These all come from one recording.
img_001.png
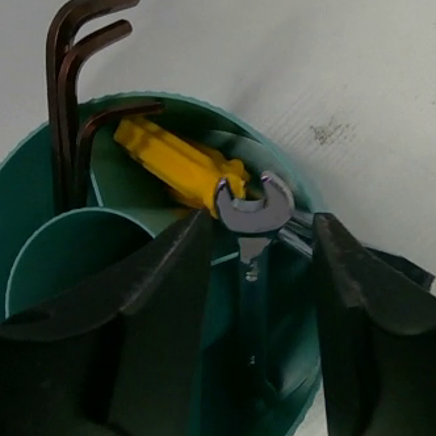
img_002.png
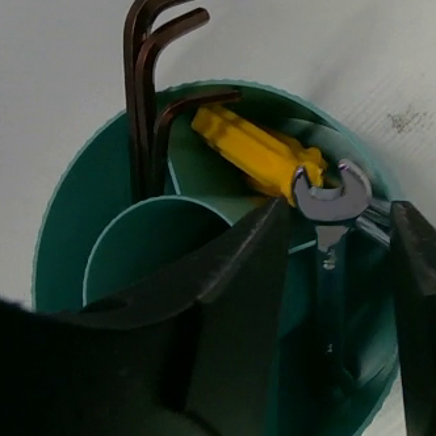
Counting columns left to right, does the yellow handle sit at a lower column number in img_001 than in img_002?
Yes.
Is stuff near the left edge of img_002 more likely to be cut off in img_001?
Yes.
